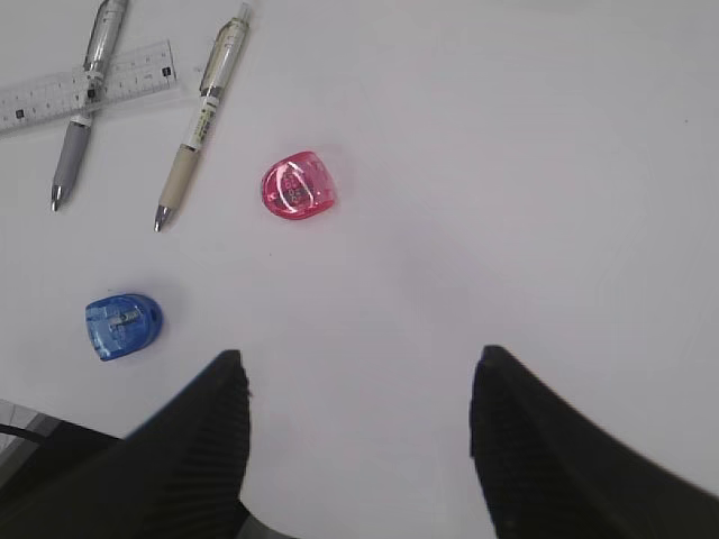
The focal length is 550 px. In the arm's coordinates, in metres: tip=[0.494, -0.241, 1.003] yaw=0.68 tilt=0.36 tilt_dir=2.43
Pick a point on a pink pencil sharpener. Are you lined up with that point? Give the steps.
Pink pencil sharpener: at (298, 185)
Spot straight below the gripper: (373, 265)
Gap right in the image ≈ -0.043 m
Gap up in the image ≈ 0.048 m
Image right, in the arm's axes = (cos(yaw), sin(yaw)) = (cos(0.68), sin(0.68)) = (0.778, 0.629)
Image up, in the arm's axes = (-sin(yaw), cos(yaw)) = (-0.629, 0.778)
Move = gap right × image right + gap up × image up = -0.043 × (0.778, 0.629) + 0.048 × (-0.629, 0.778) = (-0.064, 0.010) m
New position = tip + move = (0.494, -0.241) + (-0.064, 0.010) = (0.430, -0.231) m
Distance to move = √((-0.064)² + 0.010²) = 0.065 m
Lined up (within 0.02 m)? 0.065 ≥ 0.02, so no
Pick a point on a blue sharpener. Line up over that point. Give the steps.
Blue sharpener: at (124, 322)
Spot straight below the gripper: (373, 265)
Gap right in the image ≈ -0.147 m
Gap up in the image ≈ -0.032 m
Image right, in the arm's axes = (cos(yaw), sin(yaw)) = (cos(0.68), sin(0.68)) = (0.778, 0.629)
Image up, in the arm's axes = (-sin(yaw), cos(yaw)) = (-0.629, 0.778)
Move = gap right × image right + gap up × image up = -0.147 × (0.778, 0.629) + (-0.032) × (-0.629, 0.778) = (-0.094, -0.117) m
New position = tip + move = (0.494, -0.241) + (-0.094, -0.117) = (0.400, -0.358) m
Distance to move = √((-0.094)² + (-0.117)²) = 0.150 m
Lined up to begin with (within 0.02 m)? 0.150 ≥ 0.02, so no
